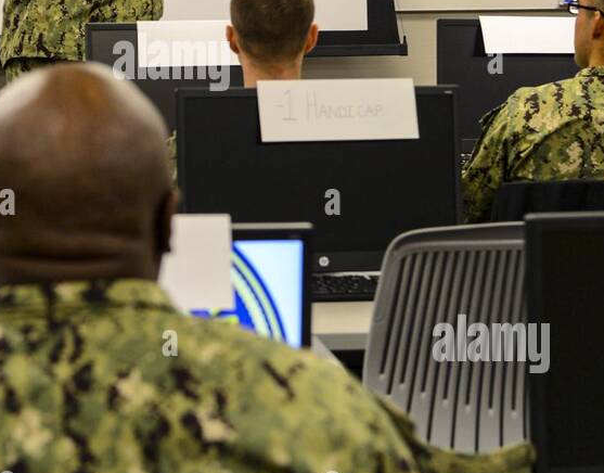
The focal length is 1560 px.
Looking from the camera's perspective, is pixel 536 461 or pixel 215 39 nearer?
pixel 536 461

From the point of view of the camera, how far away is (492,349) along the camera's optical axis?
238cm

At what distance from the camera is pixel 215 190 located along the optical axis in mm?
2837

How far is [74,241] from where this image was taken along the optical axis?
1115 mm

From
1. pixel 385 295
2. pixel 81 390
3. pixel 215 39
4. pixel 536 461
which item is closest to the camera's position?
pixel 81 390

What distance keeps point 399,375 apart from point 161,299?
130 centimetres

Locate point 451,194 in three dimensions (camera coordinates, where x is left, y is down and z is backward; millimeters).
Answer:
(-279, -79, -2968)

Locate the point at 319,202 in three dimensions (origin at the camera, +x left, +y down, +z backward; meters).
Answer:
(-0.03, -0.06, -2.92)

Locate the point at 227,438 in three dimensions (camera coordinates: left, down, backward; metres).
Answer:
(0.05, 0.14, -1.10)

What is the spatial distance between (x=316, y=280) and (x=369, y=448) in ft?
6.17

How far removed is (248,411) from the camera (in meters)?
1.11

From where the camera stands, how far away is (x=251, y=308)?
1.99 meters

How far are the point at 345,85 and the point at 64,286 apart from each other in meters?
1.77

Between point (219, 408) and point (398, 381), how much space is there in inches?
51.7

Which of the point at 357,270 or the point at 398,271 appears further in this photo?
the point at 357,270

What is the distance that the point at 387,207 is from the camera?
2.96m

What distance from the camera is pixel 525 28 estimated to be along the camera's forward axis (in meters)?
4.28

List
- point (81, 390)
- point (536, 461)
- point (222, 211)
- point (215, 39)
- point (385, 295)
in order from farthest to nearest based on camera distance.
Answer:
point (215, 39), point (222, 211), point (385, 295), point (536, 461), point (81, 390)

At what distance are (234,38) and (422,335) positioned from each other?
104cm

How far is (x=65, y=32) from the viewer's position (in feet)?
13.7

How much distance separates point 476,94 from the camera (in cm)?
431

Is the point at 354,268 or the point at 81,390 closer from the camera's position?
the point at 81,390

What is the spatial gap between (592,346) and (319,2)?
4.77m
